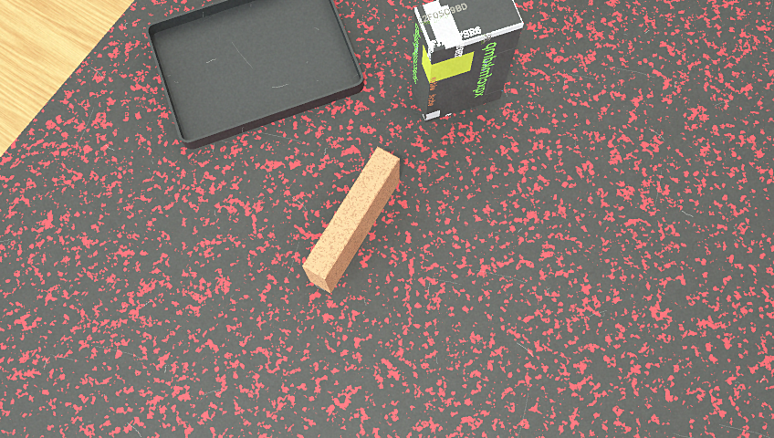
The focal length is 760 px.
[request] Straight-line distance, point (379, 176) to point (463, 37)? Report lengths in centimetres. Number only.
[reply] 11.0
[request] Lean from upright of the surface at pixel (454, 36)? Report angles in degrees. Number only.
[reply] 90
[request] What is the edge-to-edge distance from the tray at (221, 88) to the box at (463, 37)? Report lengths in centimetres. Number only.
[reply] 3.8
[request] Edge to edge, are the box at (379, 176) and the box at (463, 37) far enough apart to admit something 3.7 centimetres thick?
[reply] Yep.
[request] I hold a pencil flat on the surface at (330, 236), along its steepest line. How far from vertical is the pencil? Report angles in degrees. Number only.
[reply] 90
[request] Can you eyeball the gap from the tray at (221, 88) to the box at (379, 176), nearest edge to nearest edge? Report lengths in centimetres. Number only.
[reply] 6.8
